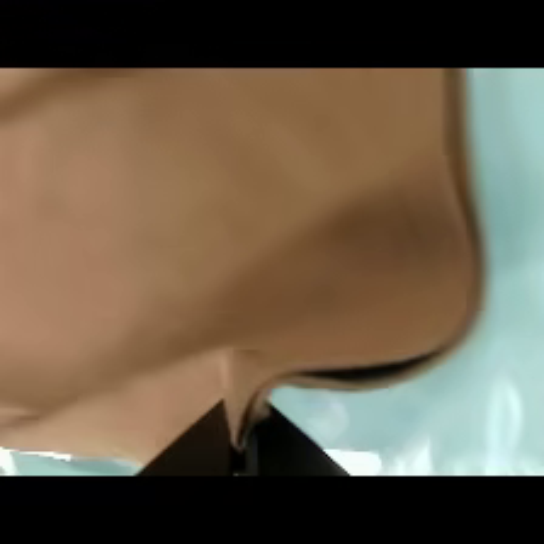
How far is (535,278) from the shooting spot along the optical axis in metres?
0.16

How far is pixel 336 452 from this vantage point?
9.02 inches

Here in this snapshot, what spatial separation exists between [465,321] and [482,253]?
24 mm

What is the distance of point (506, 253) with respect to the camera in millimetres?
161

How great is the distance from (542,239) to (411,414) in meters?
0.08

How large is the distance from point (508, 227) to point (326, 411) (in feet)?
0.34

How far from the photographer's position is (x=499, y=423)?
18.0cm

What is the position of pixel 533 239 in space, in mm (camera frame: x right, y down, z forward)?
(81, -17, 153)

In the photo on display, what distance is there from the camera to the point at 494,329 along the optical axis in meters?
0.17

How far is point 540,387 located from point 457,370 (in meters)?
0.03

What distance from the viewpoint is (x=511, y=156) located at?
0.15m

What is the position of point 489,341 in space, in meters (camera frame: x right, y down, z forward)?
(0.079, 0.012, 0.174)

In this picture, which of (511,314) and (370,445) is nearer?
(511,314)

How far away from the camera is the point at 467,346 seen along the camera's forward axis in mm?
180

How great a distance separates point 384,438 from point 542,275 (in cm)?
8.7

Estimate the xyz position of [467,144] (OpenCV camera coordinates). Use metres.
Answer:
(0.065, -0.045, 0.157)

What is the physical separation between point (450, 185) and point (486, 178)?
0.42 inches

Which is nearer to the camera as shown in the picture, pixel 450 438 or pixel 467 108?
pixel 467 108

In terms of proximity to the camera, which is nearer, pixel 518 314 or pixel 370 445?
pixel 518 314

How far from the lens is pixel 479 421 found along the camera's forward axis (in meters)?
0.18

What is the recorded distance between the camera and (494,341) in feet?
0.57
